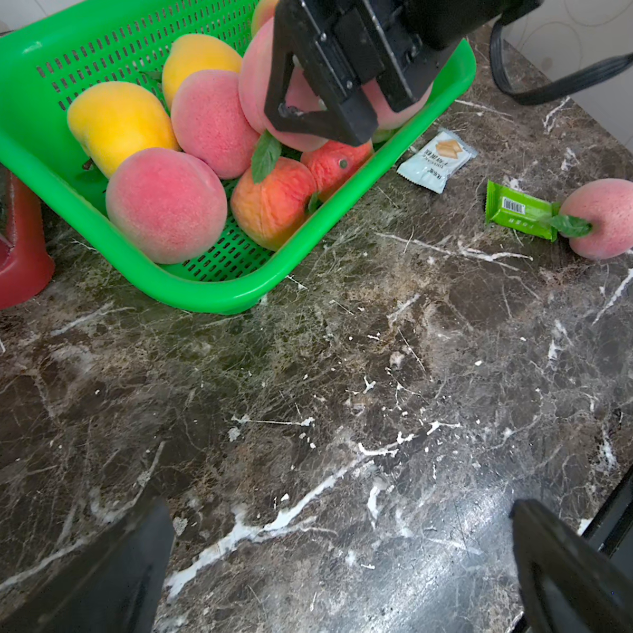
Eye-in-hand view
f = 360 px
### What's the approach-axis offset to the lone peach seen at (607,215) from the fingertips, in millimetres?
about 283 millimetres

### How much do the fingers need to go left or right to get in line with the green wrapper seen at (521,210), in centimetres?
19.9 centimetres to the right

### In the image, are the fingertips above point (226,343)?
no

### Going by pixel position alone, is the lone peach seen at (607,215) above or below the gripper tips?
above

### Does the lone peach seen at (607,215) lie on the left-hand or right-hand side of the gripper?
right

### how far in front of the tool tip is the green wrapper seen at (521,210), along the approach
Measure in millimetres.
about 329 millimetres

